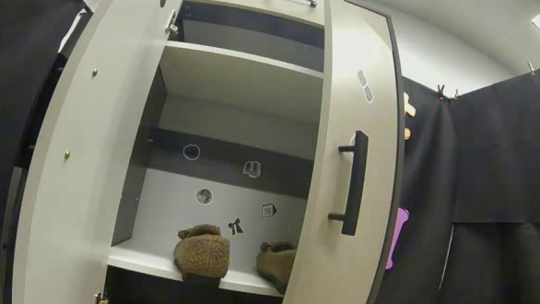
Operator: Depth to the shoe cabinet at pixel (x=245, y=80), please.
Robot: 66.4 centimeters
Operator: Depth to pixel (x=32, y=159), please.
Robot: 19.0 centimeters
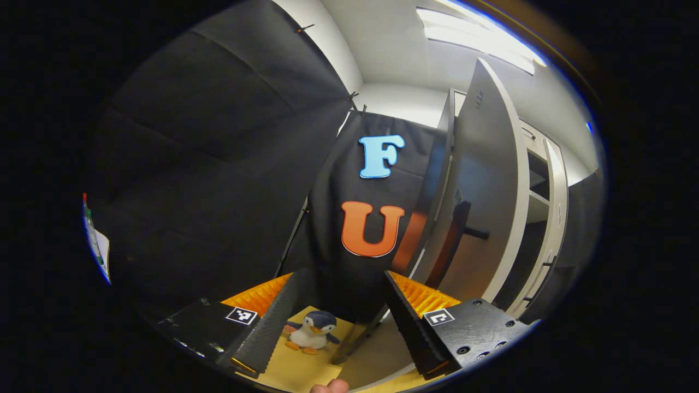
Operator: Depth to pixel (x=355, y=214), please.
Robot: 98.2 centimeters
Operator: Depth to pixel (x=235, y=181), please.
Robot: 55.8 centimeters
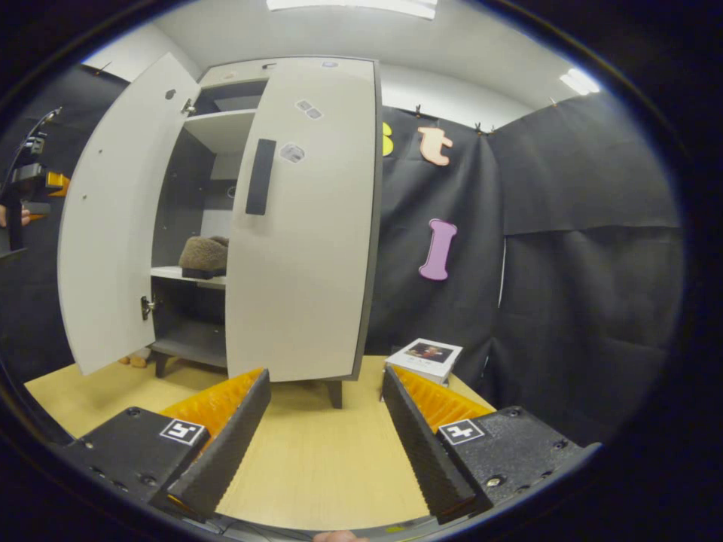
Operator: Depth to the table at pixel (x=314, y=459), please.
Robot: 29.5 centimeters
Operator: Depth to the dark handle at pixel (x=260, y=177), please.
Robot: 34.1 centimeters
